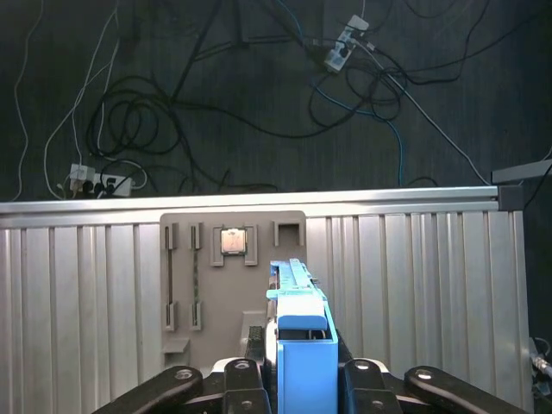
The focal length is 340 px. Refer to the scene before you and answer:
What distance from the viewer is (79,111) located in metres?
1.267

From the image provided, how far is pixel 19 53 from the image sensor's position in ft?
4.152

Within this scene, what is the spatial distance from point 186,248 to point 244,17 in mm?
1116

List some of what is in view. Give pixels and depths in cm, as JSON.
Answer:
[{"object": "small chip", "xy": [233, 241], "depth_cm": 46.8}, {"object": "ribbed table", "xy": [430, 285], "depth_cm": 49.2}, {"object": "disk", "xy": [302, 341], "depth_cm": 11.6}, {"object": "grey parts holder", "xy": [233, 276], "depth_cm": 47.7}]

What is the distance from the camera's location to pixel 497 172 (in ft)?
4.179

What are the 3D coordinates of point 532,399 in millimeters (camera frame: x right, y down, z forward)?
(372, 273, 491)

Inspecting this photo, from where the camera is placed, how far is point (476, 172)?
4.194 ft

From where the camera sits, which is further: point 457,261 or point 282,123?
point 282,123

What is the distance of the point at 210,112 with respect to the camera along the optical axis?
1.277 metres

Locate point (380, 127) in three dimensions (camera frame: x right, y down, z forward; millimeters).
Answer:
(395, -315, 1282)

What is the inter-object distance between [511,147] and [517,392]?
108.1 centimetres

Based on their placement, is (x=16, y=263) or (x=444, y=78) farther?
(x=444, y=78)

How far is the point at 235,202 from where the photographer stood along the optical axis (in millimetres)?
487

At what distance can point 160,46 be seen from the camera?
127.4 cm

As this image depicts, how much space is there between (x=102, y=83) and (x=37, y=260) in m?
1.015

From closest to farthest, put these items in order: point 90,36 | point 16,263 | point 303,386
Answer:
point 303,386
point 16,263
point 90,36

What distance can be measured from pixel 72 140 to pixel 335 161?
38.98 inches

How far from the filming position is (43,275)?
477mm
